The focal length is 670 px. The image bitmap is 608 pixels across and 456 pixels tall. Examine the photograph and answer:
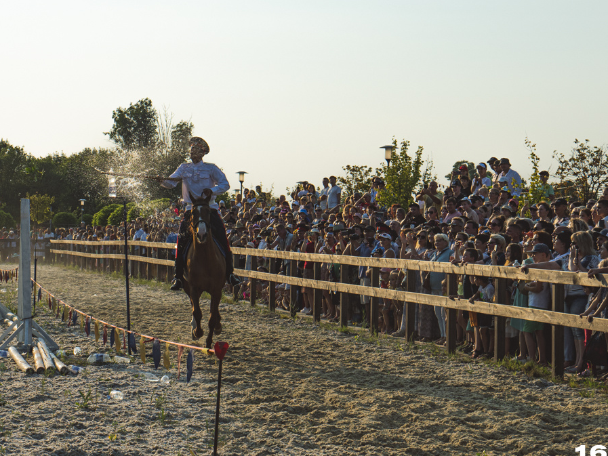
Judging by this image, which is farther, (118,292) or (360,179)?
(360,179)

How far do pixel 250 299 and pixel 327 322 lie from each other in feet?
11.6

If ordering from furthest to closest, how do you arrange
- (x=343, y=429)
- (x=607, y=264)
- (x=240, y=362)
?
(x=240, y=362) → (x=607, y=264) → (x=343, y=429)

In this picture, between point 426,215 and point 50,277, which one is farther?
point 50,277

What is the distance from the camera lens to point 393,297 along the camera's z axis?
36.6 feet

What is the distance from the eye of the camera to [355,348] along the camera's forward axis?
1060 centimetres

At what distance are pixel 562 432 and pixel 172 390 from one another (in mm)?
4214

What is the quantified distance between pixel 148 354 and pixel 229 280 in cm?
170

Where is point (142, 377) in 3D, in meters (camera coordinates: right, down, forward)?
(-2.02, 1.86, 8.44)

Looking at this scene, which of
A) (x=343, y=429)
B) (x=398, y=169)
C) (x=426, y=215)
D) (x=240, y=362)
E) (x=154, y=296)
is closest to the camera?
(x=343, y=429)

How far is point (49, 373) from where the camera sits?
336 inches

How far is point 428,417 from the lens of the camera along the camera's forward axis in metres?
6.70

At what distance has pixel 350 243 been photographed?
43.1 feet

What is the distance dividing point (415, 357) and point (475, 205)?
15.4 ft

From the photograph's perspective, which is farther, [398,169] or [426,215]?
[398,169]

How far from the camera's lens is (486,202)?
13.7 metres

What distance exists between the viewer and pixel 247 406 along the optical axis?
7.11 m

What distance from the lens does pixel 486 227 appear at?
39.5 feet

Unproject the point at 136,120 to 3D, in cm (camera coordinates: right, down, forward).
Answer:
(-1886, -1214, 7624)

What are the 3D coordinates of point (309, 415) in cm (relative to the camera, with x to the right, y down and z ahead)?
(5, 188, 678)

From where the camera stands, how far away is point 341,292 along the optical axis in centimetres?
1269

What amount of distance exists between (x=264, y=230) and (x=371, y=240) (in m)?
4.77

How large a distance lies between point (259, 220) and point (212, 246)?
937cm
